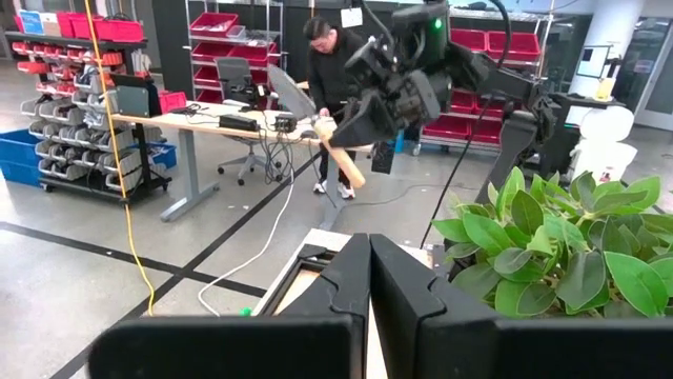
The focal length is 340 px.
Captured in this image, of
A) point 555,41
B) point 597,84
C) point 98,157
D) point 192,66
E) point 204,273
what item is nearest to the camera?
point 204,273

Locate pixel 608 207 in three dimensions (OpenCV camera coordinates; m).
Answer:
(0.188, 0.011, 0.236)

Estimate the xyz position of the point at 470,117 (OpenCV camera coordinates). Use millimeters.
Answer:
(1640, -938, 4238)

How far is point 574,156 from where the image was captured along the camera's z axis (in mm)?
3576

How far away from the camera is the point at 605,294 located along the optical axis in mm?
174

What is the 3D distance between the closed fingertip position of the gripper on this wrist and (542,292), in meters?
0.147

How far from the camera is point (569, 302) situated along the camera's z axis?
0.589 ft

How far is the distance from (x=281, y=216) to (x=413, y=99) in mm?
2474

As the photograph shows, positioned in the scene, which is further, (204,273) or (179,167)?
(179,167)

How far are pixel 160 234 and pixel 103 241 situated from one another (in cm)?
34.4

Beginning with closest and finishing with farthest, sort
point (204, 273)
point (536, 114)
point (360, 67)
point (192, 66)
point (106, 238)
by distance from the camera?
point (360, 67) → point (536, 114) → point (204, 273) → point (106, 238) → point (192, 66)

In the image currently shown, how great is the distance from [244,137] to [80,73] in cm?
136.7

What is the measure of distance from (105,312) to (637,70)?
6616 millimetres

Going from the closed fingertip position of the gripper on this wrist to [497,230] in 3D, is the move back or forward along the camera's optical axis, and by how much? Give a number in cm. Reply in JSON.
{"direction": "forward", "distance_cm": 12.5}

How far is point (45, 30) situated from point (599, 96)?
467.2cm

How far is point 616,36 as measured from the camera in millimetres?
4213

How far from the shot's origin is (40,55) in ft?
8.016

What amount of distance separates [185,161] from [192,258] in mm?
917

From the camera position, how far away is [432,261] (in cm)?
84.2

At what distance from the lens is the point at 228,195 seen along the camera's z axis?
3.047 m

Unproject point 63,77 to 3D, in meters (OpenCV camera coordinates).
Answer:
(-2.024, -0.844, 2.470)

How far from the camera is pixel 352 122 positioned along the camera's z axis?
398 millimetres

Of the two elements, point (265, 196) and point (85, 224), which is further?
point (265, 196)

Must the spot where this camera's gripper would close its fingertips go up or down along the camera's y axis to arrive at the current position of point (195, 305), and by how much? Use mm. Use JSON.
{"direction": "down", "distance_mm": 586}

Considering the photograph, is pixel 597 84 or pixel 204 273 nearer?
pixel 204 273

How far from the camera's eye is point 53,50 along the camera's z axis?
7.869ft

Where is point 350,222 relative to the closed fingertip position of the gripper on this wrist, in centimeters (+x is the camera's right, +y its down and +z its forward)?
(8.2, 22.4, 264.9)
